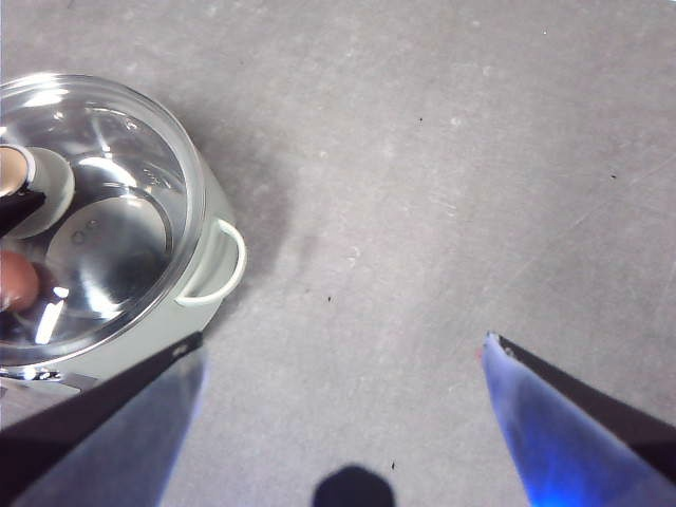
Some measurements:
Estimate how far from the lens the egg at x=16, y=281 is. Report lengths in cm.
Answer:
Depth: 39.6 centimetres.
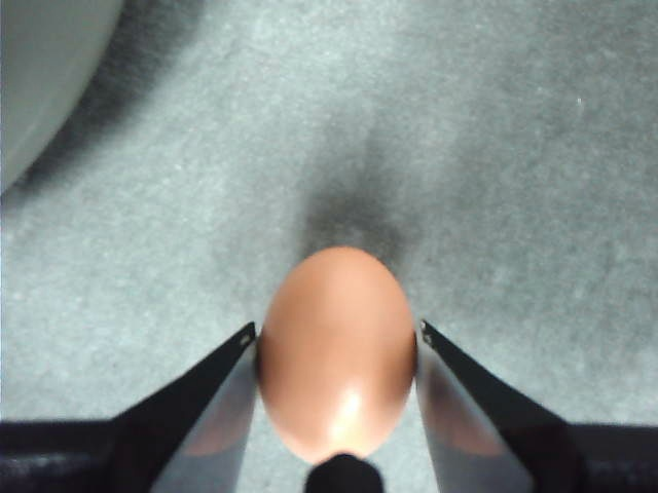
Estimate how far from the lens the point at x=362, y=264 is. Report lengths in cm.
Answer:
Depth: 12.0 centimetres.
